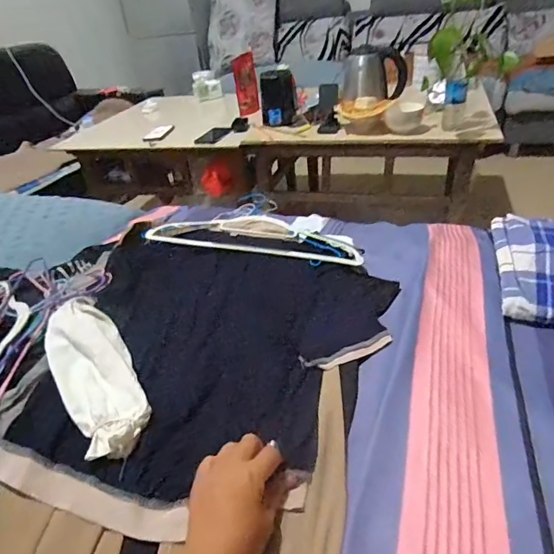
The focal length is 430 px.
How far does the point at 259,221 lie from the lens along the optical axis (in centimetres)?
90.8

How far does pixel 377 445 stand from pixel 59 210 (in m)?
1.151

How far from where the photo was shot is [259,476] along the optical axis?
0.427 metres

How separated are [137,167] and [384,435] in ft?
5.397

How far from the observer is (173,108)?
2056 millimetres

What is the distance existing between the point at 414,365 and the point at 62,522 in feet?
1.579

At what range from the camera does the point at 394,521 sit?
445mm

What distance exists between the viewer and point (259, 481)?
42.4 centimetres

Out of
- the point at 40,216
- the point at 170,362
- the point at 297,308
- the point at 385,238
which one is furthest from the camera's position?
the point at 40,216

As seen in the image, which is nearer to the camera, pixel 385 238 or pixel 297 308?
pixel 297 308

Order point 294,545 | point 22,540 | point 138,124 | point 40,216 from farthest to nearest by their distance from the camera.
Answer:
point 138,124 > point 40,216 > point 22,540 > point 294,545

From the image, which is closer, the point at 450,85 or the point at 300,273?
the point at 300,273

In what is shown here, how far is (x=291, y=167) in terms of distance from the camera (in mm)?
2250

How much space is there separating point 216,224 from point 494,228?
551 mm

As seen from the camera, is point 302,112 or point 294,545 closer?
point 294,545

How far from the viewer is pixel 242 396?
578mm

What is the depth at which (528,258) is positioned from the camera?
729 mm

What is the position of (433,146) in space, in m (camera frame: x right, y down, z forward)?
(0.506, -0.422, 1.405)

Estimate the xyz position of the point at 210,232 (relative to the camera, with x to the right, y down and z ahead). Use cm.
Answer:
(-13.3, -8.8, 87.0)

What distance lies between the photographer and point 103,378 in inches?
23.31

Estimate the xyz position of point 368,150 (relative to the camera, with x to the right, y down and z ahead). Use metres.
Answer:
(0.316, -0.434, 1.494)

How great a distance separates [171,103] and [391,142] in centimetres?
116.0

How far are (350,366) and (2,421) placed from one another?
0.477 meters
